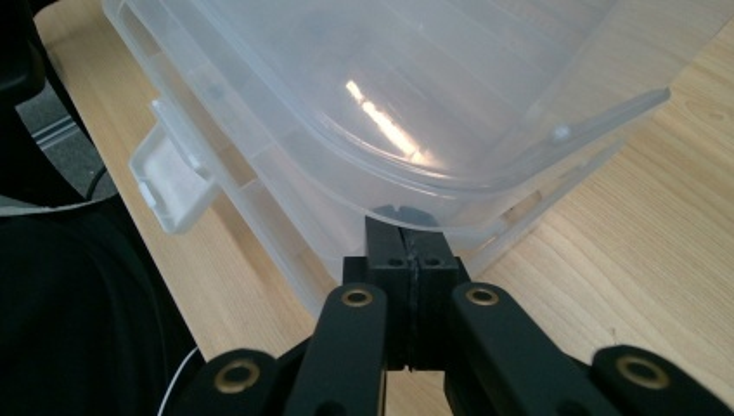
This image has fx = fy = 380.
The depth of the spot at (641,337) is 233 millimeters.
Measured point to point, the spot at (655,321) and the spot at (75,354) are 371 millimeters apart.
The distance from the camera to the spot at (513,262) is 259 millimeters.
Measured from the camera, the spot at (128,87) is 364 millimeters away.
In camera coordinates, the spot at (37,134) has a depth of 1137 millimeters.
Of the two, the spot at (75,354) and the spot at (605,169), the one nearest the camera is the spot at (75,354).
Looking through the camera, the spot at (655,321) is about 236 millimeters away.
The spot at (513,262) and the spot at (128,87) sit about 382 millimeters from each other.
